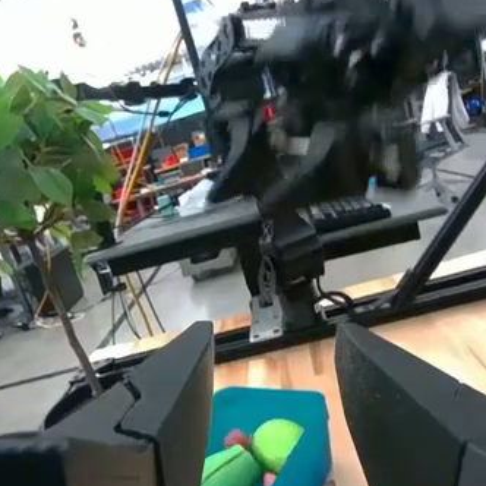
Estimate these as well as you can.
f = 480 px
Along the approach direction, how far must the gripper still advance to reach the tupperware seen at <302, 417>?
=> ~29.3 cm.
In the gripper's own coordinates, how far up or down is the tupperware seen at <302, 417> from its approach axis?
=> Down by 25.4 cm.
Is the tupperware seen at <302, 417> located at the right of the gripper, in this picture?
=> Yes.
